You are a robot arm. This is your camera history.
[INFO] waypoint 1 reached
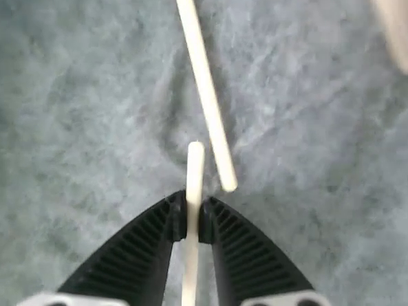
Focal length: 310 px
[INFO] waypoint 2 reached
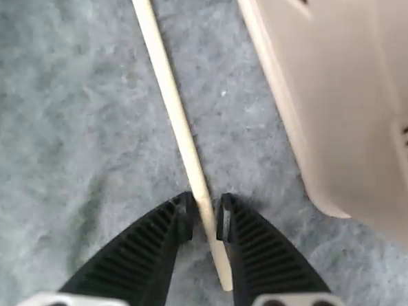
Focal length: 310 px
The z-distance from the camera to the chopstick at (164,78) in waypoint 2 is 11.9 cm.
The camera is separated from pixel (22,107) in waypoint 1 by 12.6 cm.
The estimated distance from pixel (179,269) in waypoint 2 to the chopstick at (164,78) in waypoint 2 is 7.7 cm.
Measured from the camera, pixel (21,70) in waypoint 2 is 11.2 cm away.
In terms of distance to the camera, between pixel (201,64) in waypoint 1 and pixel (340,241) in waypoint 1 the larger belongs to pixel (340,241) in waypoint 1.
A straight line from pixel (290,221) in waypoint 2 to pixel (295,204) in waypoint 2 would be 0.8 cm long.
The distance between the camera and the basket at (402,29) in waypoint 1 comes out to 11.7 cm.
